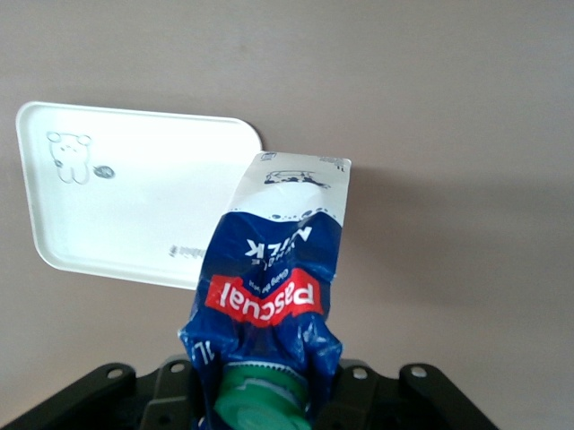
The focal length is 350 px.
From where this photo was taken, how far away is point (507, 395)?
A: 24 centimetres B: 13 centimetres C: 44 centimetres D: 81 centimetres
C
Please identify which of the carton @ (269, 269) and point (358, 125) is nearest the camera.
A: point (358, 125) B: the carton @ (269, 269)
B
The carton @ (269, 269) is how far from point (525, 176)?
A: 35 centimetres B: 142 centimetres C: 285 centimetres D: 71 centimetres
A
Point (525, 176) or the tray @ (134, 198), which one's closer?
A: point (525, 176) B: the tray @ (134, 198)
A
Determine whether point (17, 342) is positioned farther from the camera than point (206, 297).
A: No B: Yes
B
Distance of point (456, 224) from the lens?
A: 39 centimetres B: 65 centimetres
A
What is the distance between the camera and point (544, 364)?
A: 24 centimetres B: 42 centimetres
B
